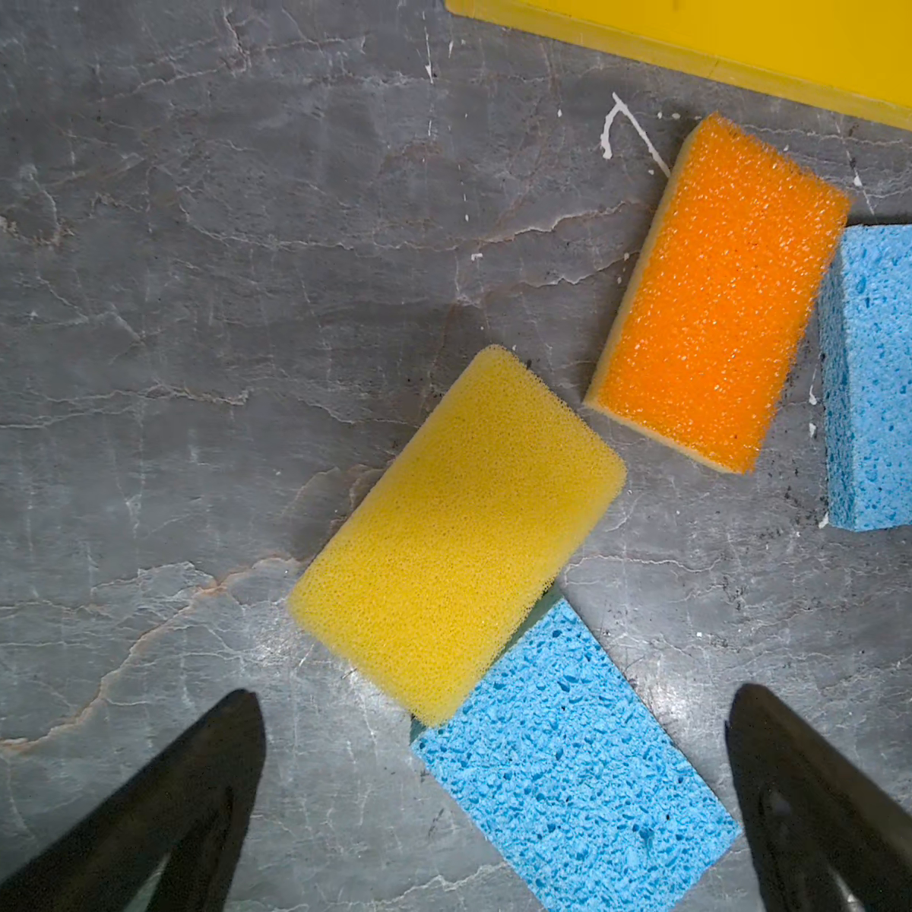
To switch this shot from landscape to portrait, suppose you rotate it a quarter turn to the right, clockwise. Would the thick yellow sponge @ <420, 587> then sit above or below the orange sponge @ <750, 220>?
Above.

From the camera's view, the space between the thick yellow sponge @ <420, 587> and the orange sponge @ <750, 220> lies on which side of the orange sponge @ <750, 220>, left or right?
Left.

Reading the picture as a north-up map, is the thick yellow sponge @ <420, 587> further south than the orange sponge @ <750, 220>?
Yes.

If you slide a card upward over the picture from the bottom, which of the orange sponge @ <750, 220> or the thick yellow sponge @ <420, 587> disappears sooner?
The thick yellow sponge.

